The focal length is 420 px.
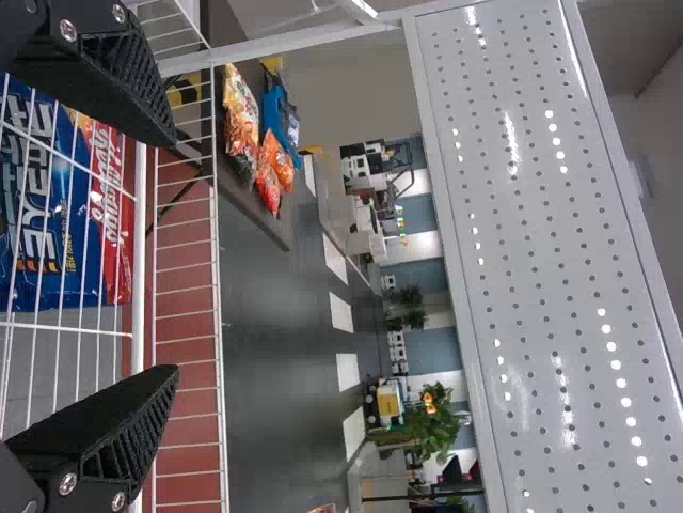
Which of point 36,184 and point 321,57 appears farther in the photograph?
point 321,57

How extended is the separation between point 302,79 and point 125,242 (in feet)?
5.978

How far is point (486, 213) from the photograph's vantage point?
41.8cm

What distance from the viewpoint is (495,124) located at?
0.438 m

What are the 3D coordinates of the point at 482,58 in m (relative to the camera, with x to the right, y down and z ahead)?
(0.150, -0.216, 0.460)

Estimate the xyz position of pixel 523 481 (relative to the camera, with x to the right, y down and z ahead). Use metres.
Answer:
(0.153, 0.197, 0.361)

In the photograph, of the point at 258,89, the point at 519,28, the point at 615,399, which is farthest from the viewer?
the point at 258,89

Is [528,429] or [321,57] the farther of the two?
[321,57]

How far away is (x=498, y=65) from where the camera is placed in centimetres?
45.4

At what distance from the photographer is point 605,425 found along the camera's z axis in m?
0.359

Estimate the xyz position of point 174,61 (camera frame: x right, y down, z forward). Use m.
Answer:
(-0.221, -0.248, 0.536)

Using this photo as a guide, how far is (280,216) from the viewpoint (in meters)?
1.688

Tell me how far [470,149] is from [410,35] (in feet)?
0.525

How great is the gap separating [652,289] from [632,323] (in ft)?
0.120

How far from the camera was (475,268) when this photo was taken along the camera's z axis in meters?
0.408

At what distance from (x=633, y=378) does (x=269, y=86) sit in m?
1.804

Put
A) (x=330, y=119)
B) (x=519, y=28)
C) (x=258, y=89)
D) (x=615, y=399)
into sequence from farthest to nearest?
1. (x=330, y=119)
2. (x=258, y=89)
3. (x=519, y=28)
4. (x=615, y=399)

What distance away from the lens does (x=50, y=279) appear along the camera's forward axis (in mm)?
417

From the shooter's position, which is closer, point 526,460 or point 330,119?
point 526,460

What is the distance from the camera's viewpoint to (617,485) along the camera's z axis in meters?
0.351

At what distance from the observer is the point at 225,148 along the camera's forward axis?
3.987 feet

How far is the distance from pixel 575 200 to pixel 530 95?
0.405ft

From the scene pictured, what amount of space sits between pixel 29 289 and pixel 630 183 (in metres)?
0.587
